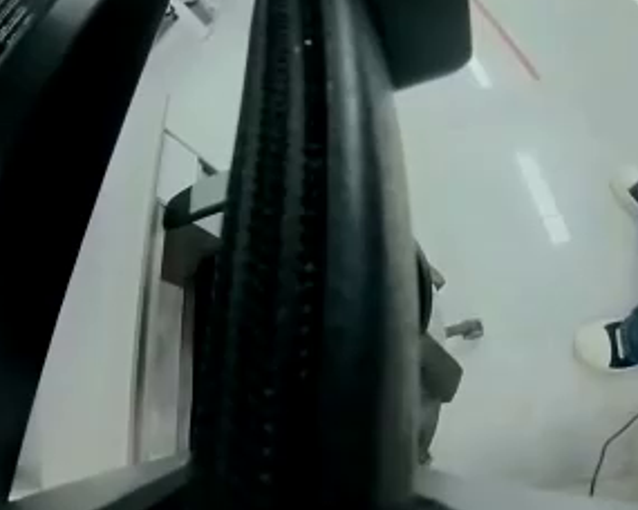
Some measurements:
Does pixel 209,27 sit beyond the 170 cm mark from the camera? Yes or no?
=> yes
i need the depth for pixel 556,197
Tell me briefly.
=> Its depth is about 99.9 cm.
What distance separates pixel 540,379 from the camera? Tell me briefly.
=> I'd say 83.3 cm.
Camera distance of pixel 524,280? Tell me briefly.
=> Around 95.6 cm.
In this photo, does pixel 554,285 lie less than 200 cm from the point the shot was taken from? Yes or no?
=> yes
Can you estimate how far pixel 455,159 is from pixel 524,280? Tell me briefly.
=> Somewhere around 48.6 cm.
